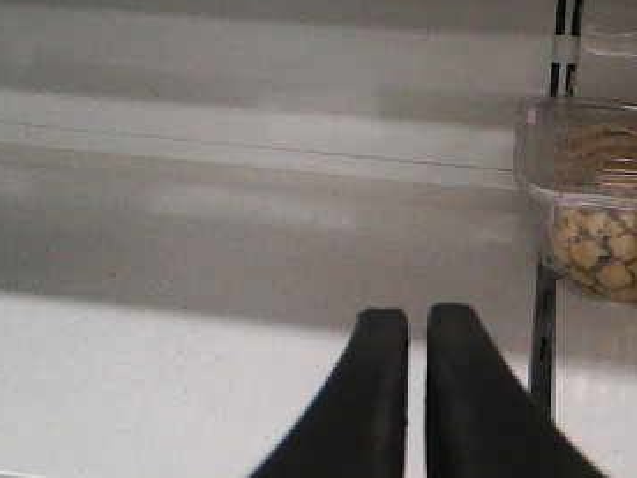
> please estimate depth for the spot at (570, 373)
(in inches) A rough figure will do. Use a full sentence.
Seen from the camera, the spot at (570, 373) lies at a depth of 19in.
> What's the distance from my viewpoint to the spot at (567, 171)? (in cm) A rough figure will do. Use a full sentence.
The camera sees the spot at (567, 171) at a depth of 51cm.
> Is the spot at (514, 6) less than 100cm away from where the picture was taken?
yes
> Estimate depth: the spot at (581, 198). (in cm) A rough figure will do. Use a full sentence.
The z-distance from the camera to the spot at (581, 198) is 49cm.
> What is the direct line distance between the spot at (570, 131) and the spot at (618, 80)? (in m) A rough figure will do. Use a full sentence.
From the spot at (570, 131) to the spot at (618, 80) it is 0.08m.
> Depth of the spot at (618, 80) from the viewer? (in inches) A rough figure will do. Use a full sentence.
The z-distance from the camera to the spot at (618, 80) is 24in.
